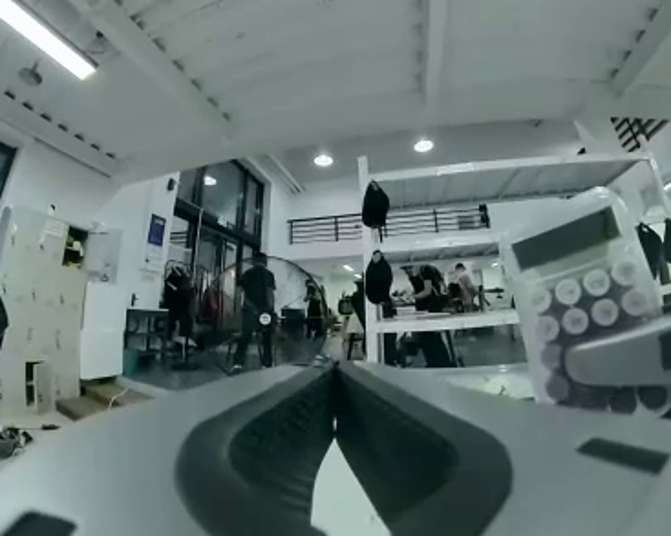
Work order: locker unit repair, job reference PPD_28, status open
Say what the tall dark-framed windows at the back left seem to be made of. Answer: Glass panes in dark frames, probably metal
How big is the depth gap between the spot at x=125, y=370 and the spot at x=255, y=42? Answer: The depth of the spot at x=125, y=370 exceeds that of the spot at x=255, y=42 by 1.15 m.
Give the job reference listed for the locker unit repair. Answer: The job reference for the locker unit repair is PPD_28.
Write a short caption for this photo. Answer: A gripper's view of a busy indoor workspace, with a calculator close by on the right.
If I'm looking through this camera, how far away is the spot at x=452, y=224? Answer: The spot at x=452, y=224 has a depth from the camera of 7.82 m.
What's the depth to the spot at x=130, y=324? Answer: The camera is separated from the spot at x=130, y=324 by 3.17 m.
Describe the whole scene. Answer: A wide-angle view from a gripper shows a high-ceilinged indoor workspace with white walls, lockers on the left and tall dark-framed windows. Several people are standing or working in the background near a white metal frame, and a pale calculator with round keys is close to the camera on the right.
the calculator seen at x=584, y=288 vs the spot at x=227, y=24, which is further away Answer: Of the calculator seen at x=584, y=288 and the spot at x=227, y=24, the camera is farther from the spot at x=227, y=24.
